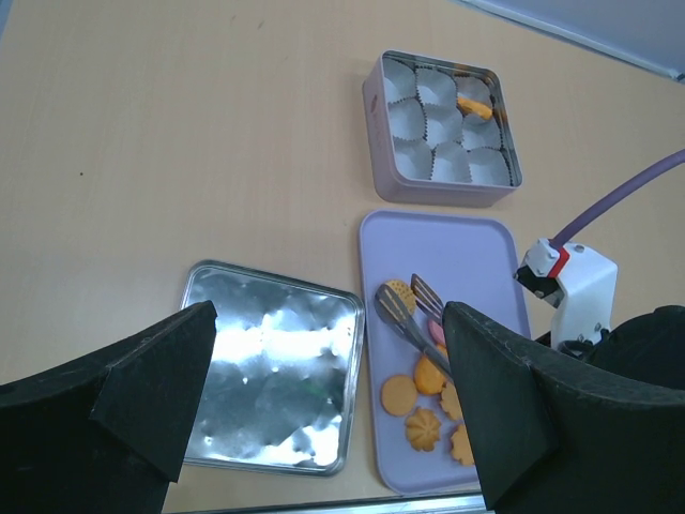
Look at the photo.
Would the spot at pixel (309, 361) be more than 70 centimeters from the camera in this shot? Nope.
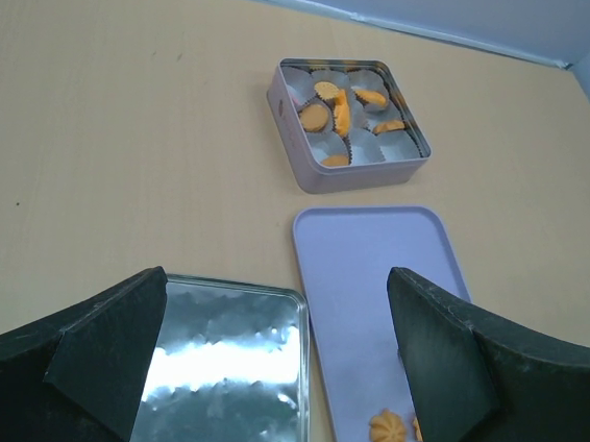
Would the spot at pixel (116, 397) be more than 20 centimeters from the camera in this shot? Nope.
